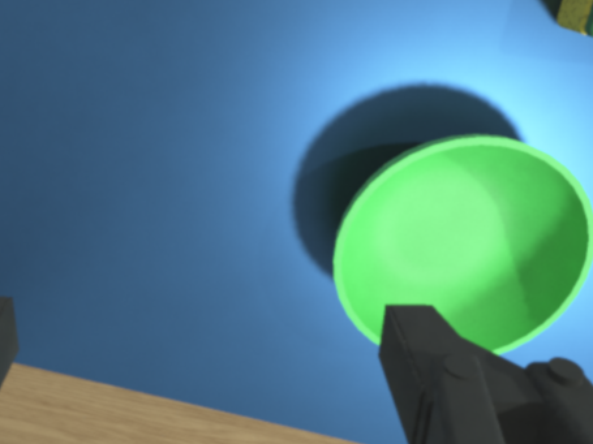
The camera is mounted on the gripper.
For the fingers to line up with the bowl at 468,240, the hand should shift 11cm right.
The picture puts the bowl at a depth of 26cm.
The left/right displacement of pixel 319,137 relative to the tool tip is 4cm right.
The planar move that aligns the end effector with pixel 297,13 is 3cm right and 3cm up.
Along the gripper's pointing direction, pixel 297,13 lies ahead of the fingertips by 15cm.
The approach-axis offset between the TCP and pixel 319,137 is 15cm.
